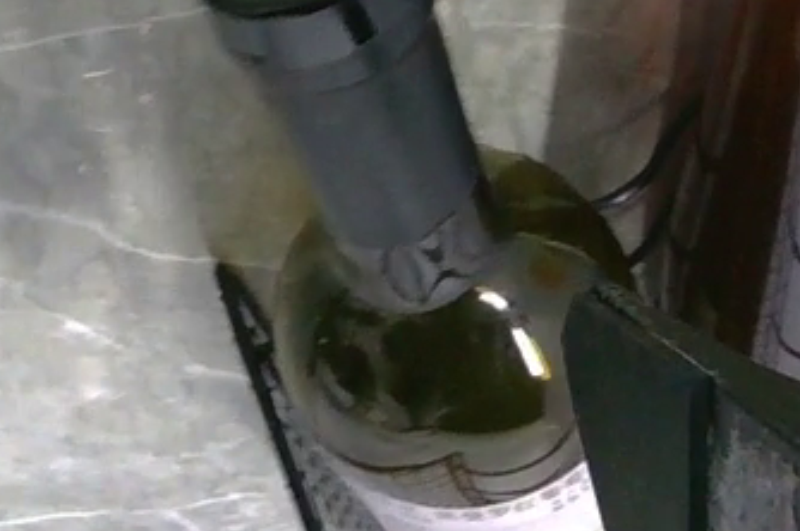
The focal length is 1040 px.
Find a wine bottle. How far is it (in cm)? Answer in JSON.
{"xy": [451, 247], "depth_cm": 16.6}
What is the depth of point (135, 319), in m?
0.264
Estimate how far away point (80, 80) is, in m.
0.204
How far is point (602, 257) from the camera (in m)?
0.200
